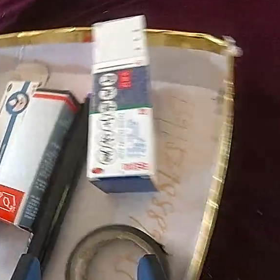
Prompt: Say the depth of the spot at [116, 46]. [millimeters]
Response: 184 mm.

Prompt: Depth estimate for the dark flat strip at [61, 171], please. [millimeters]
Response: 184 mm.

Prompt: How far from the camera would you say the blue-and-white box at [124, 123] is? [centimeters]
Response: 16 cm.

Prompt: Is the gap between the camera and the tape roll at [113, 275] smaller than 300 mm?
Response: Yep.

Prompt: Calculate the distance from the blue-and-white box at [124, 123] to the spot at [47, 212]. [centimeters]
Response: 7 cm.

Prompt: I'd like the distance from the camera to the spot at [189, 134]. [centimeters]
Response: 19 cm.

